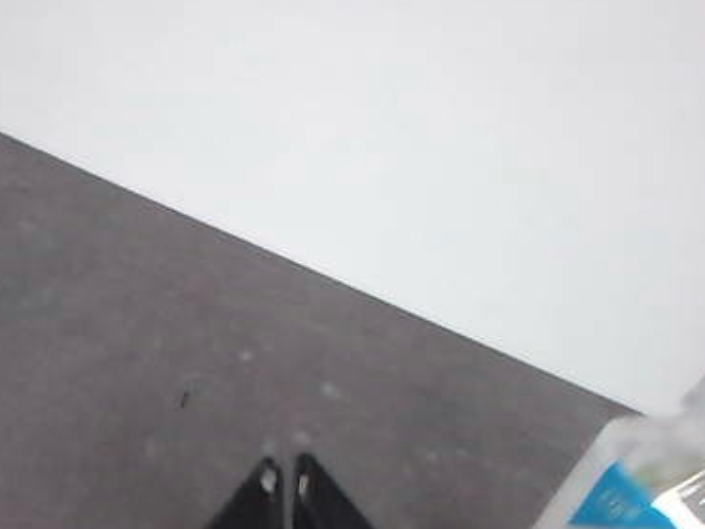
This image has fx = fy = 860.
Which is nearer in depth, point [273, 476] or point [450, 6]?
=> Point [273, 476]
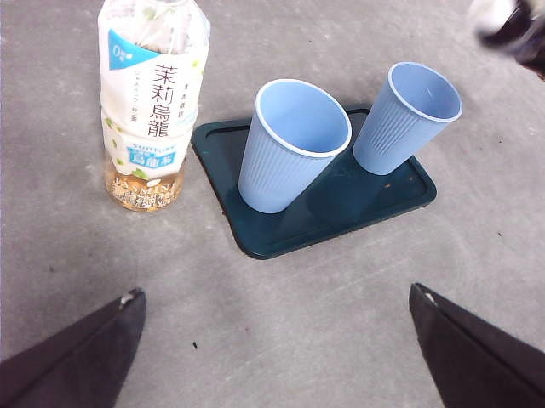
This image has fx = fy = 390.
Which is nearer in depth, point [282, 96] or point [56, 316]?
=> Point [56, 316]
